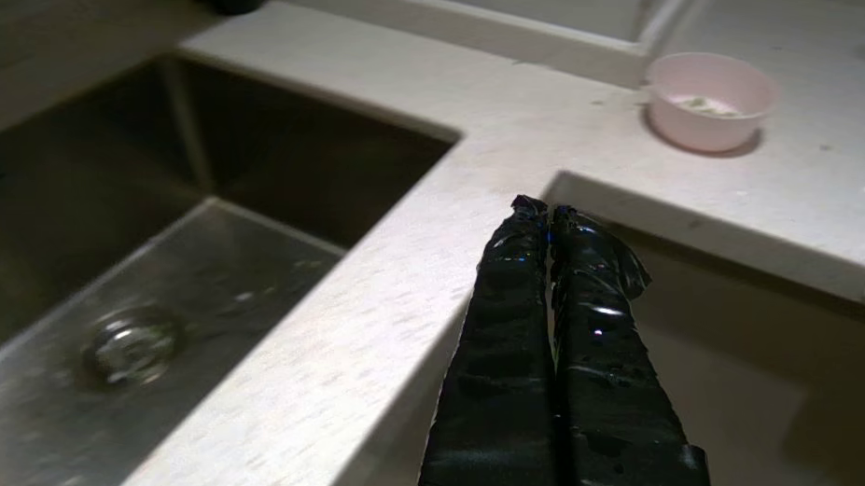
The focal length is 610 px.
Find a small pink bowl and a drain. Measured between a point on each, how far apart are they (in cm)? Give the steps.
Small pink bowl: at (713, 97), depth ≈ 62.8 cm
Drain: at (132, 346), depth ≈ 65.0 cm
Offset in the image plane ≈ 66.8 cm
Depth offset = 65.0 − 62.8 = 2.2 cm
Total distance = √(offset in the image plane² + depth offset²) = √(66.8² + 2.2²) = 66.8 cm
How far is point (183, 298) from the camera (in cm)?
69.7
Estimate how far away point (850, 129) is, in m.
0.616
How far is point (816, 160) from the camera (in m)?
0.572
